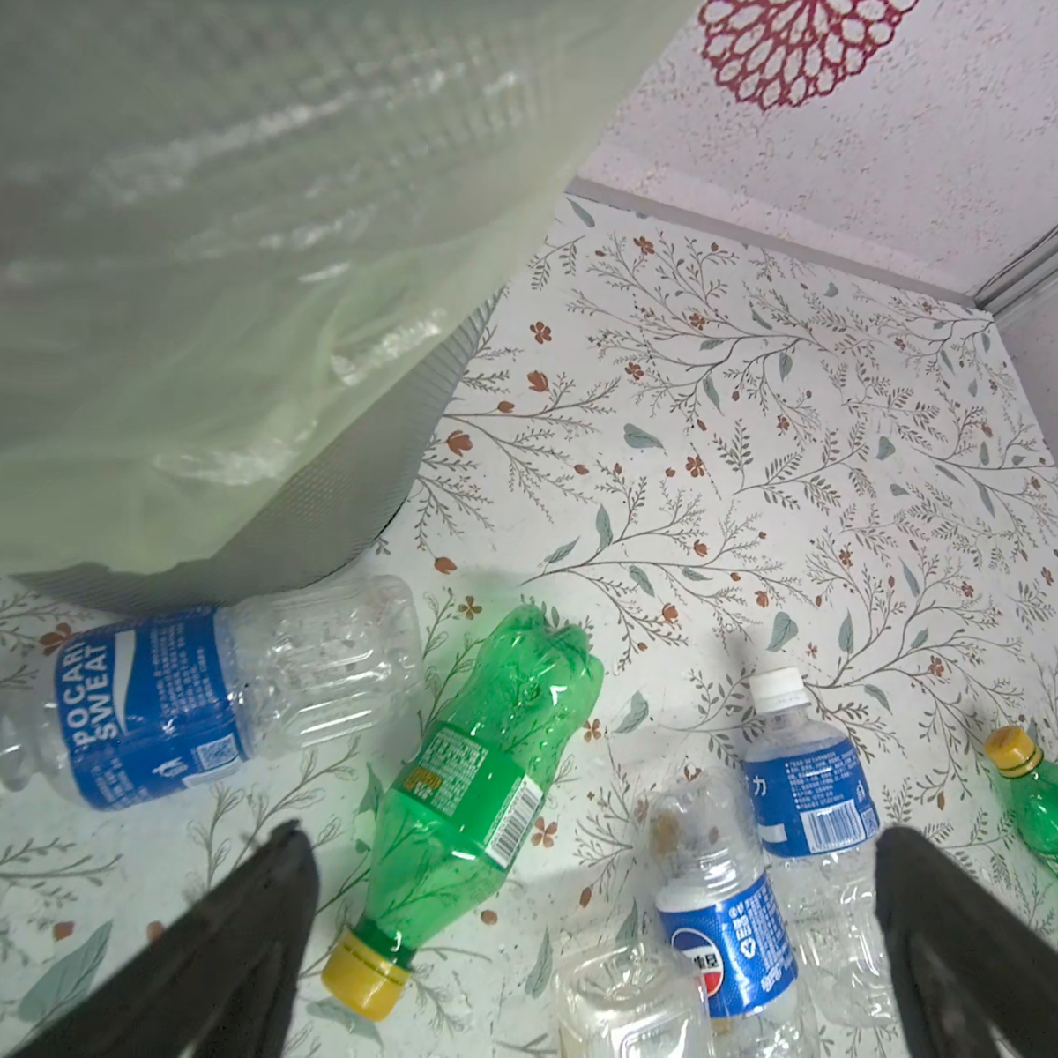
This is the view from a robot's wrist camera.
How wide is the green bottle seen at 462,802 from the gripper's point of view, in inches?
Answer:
It measures about 2.2 inches.
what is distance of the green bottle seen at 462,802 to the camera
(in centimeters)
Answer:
I'd estimate 23.4 centimeters.
